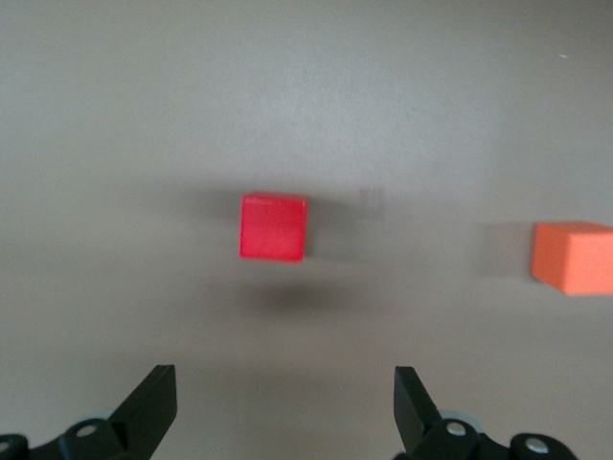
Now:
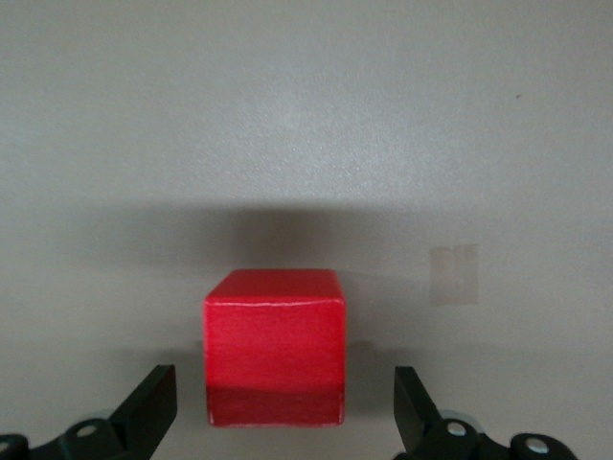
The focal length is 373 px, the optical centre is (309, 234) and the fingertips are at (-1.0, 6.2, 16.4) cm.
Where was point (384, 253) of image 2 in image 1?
[334, 189]
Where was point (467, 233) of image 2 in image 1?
[380, 182]
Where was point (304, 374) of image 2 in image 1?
[286, 234]
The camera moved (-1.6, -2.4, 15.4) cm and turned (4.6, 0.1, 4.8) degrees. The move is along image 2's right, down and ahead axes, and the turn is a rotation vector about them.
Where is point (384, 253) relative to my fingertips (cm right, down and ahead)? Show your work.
Same point in image 1: (334, 189)
Lens distortion: small
Without the rotation = (334, 189) rotated by (-4.6, -0.1, -4.8) degrees = (331, 217)
Disparity in x = 331 - 384 = -53 px
Pixels from centre = 331 - 309 = 22 px
Depth = (focal length × move right - pixels from centre × move ahead) / disparity = (373 × (-1.6) - 22 × 15.4) / (-53) = (-596.8 - 338.8) / (-53) = -935.6 / (-53) = 17.7 cm
Right of the camera = (x - centre x) × depth / focal length = (384 - 309) × 17.7 / 373 = 3.6 cm
Down from the camera = (y - centre y) × depth / focal length = (253 - 234) × 17.7 / 373 = 0.9 cm
Offset = (right, down, depth) - fingertips = (3.6, 0.9, 17.7) - (-1.0, 6.2, 16.4) = (4.6, -5.3, 1.3) cm
Between the fingers? no
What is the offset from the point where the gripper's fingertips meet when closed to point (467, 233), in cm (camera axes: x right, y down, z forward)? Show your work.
Same point in image 1: (380, 182)
Lens distortion: small
Without the rotation = (380, 182) rotated by (-4.6, -0.1, -4.8) degrees = (375, 207)
Disparity in x = 375 - 467 = -92 px
Pixels from centre = 375 - 309 = 66 px
Depth = (focal length × move right - pixels from centre × move ahead) / disparity = (373 × (-1.6) - 66 × 15.4) / (-92) = (-596.8 - 1016.4) / (-92) = -1613.2 / (-92) = 17.5 cm
Right of the camera = (x - centre x) × depth / focal length = (467 - 309) × 17.5 / 373 = 7.4 cm
Down from the camera = (y - centre y) × depth / focal length = (233 - 234) × 17.5 / 373 = 0.0 cm
Offset = (right, down, depth) - fingertips = (7.4, 0.0, 17.5) - (-1.0, 6.2, 16.4) = (8.4, -6.2, 1.1) cm
Between the fingers? no
